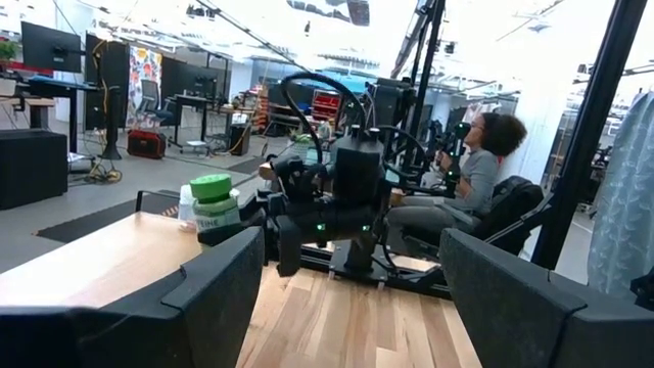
viewer distance to the surface at (x=47, y=108):
344.1 cm.
viewer distance to the surface at (x=138, y=122):
519.1 cm.
viewer distance to the surface at (x=241, y=256):
8.4 cm.
